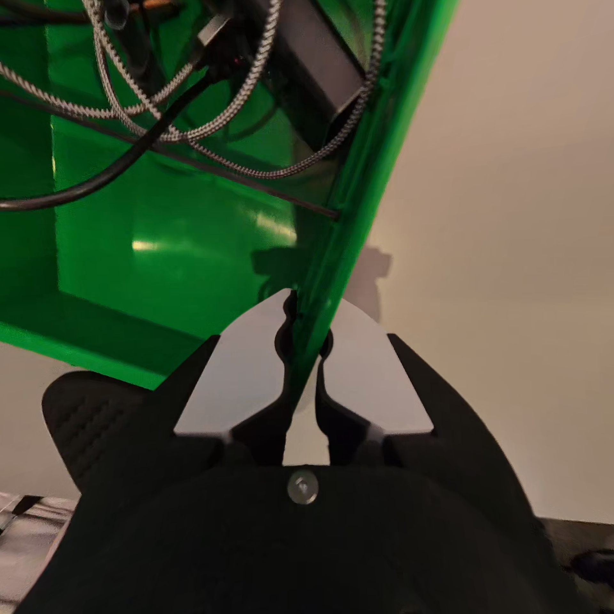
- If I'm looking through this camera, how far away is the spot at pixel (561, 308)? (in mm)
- 182mm, roughly.
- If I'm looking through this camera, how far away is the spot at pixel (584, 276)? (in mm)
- 172mm, roughly.
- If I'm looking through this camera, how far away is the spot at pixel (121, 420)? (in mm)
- 239mm, roughly.
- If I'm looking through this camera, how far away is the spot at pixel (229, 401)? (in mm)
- 72mm, roughly.
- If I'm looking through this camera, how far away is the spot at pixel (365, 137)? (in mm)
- 103mm, roughly.
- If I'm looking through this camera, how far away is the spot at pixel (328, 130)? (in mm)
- 124mm, roughly.
